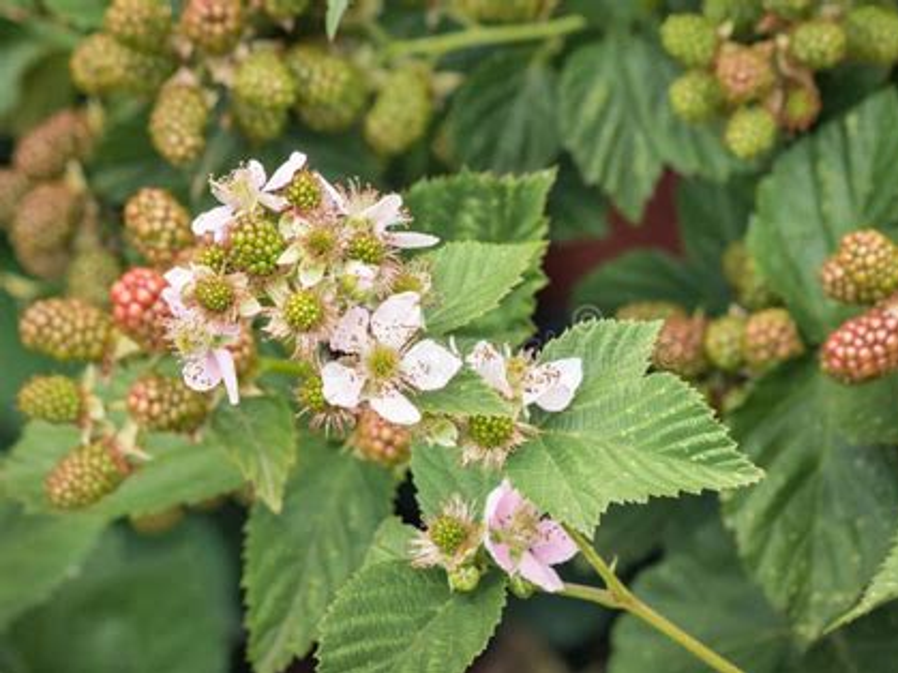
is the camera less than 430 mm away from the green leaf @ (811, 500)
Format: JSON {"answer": false}
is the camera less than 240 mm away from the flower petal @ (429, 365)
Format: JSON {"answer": false}
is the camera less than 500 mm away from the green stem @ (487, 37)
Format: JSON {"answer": false}
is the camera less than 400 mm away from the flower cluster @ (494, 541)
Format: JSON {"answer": false}
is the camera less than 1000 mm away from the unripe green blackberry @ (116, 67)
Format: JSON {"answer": true}
